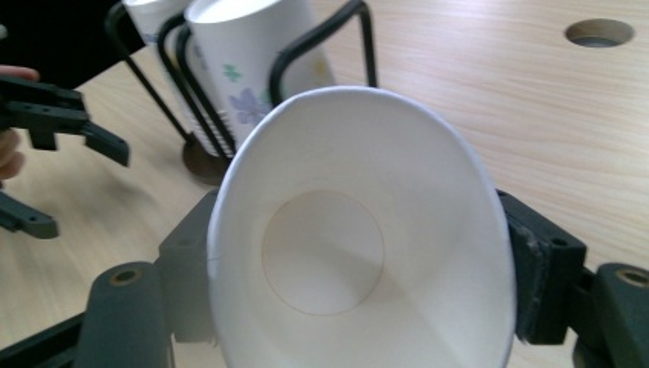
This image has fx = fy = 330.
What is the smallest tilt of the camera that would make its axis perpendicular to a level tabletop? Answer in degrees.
42
